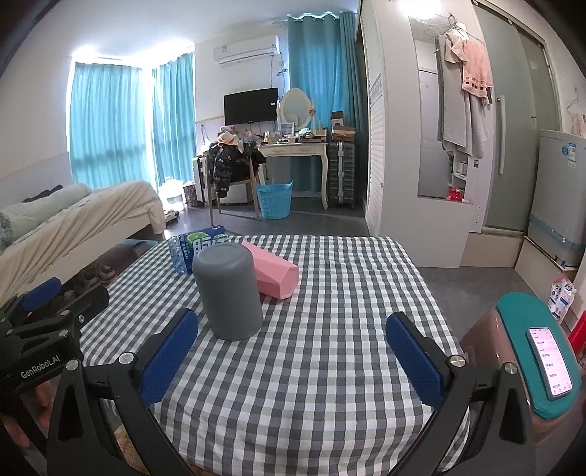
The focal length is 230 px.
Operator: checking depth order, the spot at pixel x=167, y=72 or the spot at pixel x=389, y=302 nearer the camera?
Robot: spot at pixel x=389, y=302
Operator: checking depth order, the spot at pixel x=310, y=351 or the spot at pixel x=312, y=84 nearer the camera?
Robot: spot at pixel x=310, y=351
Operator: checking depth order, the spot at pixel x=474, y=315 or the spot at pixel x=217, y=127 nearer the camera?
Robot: spot at pixel x=474, y=315
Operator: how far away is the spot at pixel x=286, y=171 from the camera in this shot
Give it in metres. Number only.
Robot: 2.70
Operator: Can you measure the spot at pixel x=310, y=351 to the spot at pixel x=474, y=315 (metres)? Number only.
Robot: 1.13
